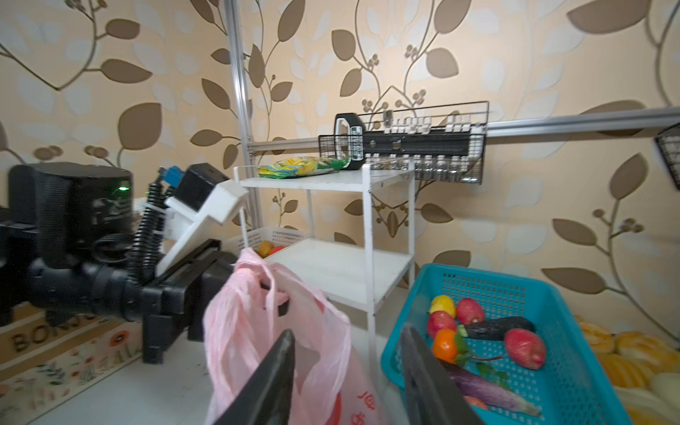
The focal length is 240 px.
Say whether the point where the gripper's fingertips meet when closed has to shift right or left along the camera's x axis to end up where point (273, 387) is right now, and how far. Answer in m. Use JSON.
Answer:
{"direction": "left", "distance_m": 0.021}

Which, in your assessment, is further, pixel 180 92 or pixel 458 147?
pixel 180 92

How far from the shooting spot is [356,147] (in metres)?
0.558

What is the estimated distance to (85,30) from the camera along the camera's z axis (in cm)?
57.5

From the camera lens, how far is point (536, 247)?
1.813 feet

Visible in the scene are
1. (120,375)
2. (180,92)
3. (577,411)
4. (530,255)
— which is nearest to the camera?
(577,411)

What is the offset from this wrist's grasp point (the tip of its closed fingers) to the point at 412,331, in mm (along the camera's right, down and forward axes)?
(25, -7, -5)

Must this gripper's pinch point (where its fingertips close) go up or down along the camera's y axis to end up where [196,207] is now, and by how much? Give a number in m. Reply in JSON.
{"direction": "up", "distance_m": 0.050}

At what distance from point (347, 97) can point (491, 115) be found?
39.0cm

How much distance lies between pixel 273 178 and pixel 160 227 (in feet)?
0.878

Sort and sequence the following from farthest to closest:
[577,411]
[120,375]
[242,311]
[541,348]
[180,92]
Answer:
[180,92]
[120,375]
[541,348]
[577,411]
[242,311]

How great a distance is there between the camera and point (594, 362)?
1.022ft

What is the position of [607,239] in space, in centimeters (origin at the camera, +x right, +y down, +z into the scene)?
(53.1, 6.5, 48.9)

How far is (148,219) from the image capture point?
0.191 meters

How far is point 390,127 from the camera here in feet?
1.672

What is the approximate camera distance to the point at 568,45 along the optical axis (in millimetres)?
465

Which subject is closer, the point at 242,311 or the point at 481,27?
the point at 242,311

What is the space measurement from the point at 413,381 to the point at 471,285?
56.5 cm

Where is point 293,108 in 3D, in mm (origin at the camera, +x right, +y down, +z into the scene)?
(-193, -320, 828)

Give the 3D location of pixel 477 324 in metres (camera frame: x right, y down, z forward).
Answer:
(0.269, 0.233, 0.499)

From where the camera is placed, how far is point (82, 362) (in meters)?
0.436

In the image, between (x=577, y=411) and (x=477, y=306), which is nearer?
(x=577, y=411)

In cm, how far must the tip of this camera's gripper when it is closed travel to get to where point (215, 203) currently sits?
15.2

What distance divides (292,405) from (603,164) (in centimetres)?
65.9

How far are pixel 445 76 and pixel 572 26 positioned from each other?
0.768 ft

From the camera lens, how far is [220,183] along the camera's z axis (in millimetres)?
191

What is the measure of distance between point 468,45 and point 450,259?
495mm
